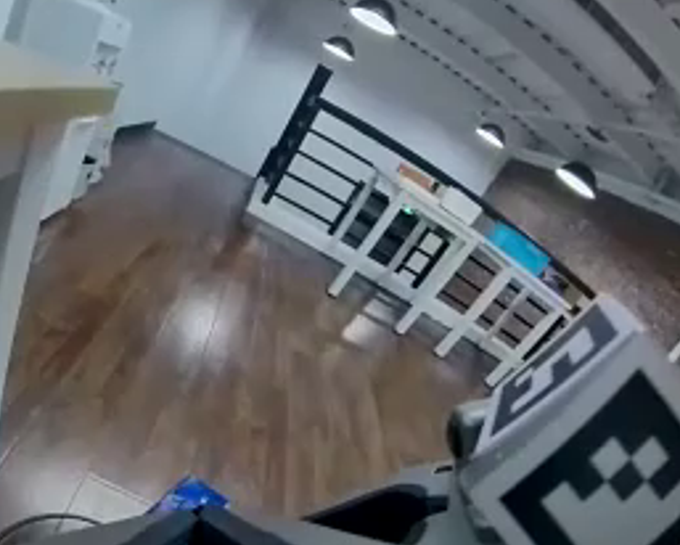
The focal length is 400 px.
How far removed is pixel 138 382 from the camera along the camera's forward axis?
3.130ft

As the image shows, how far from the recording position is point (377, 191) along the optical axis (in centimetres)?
310.9

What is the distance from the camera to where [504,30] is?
4096 mm

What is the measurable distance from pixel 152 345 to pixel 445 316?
252.1 centimetres

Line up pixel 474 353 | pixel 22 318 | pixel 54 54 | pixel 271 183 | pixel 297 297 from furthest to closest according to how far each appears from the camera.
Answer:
1. pixel 474 353
2. pixel 271 183
3. pixel 297 297
4. pixel 54 54
5. pixel 22 318

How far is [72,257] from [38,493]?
90.9cm

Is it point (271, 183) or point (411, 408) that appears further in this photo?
point (271, 183)

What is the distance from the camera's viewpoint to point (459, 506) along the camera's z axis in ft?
0.509

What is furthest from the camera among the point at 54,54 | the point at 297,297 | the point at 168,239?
the point at 297,297

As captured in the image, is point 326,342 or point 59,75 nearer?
point 59,75

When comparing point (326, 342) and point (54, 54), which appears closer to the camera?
point (54, 54)

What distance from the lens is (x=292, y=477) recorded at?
1041 mm

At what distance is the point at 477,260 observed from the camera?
333.6 centimetres

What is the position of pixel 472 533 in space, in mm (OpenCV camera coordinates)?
(53, 91, 134)

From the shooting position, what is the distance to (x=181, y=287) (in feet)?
4.900

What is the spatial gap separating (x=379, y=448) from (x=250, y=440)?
1.871 feet

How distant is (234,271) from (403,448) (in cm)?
109.9

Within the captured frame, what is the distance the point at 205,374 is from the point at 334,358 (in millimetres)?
744

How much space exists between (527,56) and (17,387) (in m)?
5.207

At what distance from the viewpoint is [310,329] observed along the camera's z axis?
189.0 centimetres

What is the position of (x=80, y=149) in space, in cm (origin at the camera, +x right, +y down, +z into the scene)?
(-97.6, -51.8, 131.3)

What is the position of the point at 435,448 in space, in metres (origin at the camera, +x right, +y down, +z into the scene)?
(0.437, 0.734, 1.689)

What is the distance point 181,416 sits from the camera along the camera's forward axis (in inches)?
37.71
